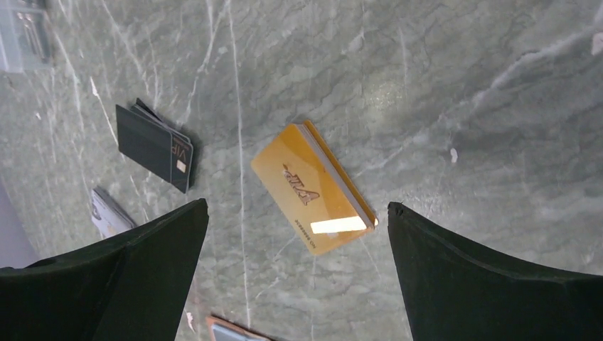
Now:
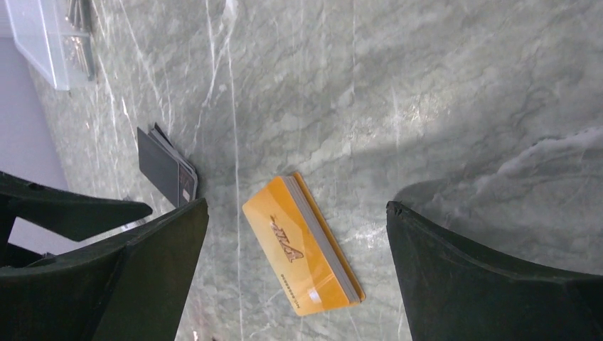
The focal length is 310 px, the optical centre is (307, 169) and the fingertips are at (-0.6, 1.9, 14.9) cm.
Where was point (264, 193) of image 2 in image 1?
[274, 145]
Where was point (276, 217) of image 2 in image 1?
[290, 164]
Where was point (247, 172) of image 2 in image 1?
[251, 130]
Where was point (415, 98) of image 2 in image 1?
[420, 35]
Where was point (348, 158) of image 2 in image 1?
[359, 97]
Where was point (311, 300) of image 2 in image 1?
[328, 236]
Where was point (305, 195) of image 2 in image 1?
[317, 140]
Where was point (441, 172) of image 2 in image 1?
[445, 95]
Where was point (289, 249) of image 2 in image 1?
[304, 192]
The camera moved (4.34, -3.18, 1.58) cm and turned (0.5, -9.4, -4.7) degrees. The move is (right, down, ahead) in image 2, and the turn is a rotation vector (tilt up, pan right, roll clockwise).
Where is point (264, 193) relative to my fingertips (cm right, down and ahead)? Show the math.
Same point in image 1: (274, 145)
Lens distortion: small
Corrected for the turn = (274, 145) rotated by (-0.5, 9.4, 4.7) degrees = (327, 147)
Parallax in x = 327 − 264 = 63 px
Pixels from centre = 327 − 307 = 20 px
Depth = (focal length × move right − pixels from centre × move ahead) / parallax = (310 × 4.34 − 20 × 1.58) / 63 = (1345.4 − 31.6) / 63 = 1313.8 / 63 = 20.9 cm
Right of the camera = (x − centre x) × depth / focal length = (264 − 307) × 20.9 / 310 = -2.9 cm
Down from the camera = (y − centre y) × depth / focal length = (193 − 169) × 20.9 / 310 = 1.6 cm
From the fingertips = (right, down, depth) − fingertips = (-2.9, 1.6, 20.9) − (-0.6, 1.9, 14.9) = (-2.3, -0.3, 6.0) cm
If I closed now, would that point be between the fingertips? no
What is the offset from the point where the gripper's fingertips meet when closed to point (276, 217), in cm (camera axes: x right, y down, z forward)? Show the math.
Same point in image 1: (290, 164)
Lens distortion: small
Corrected for the turn = (290, 164) rotated by (-0.5, 9.4, 4.7) degrees = (341, 167)
Parallax in x = 341 − 276 = 65 px
Pixels from centre = 341 − 307 = 34 px
Depth = (focal length × move right − pixels from centre × move ahead) / parallax = (310 × 4.34 − 34 × 1.58) / 65 = (1345.4 − 53.72) / 65 = 1291.68 / 65 = 19.9 cm
Right of the camera = (x − centre x) × depth / focal length = (276 − 307) × 19.9 / 310 = -2.0 cm
Down from the camera = (y − centre y) × depth / focal length = (217 − 169) × 19.9 / 310 = 3.1 cm
From the fingertips = (right, down, depth) − fingertips = (-2.0, 3.1, 19.9) − (-0.6, 1.9, 14.9) = (-1.4, 1.2, 5.0) cm
If I closed now, would that point be between the fingertips? no
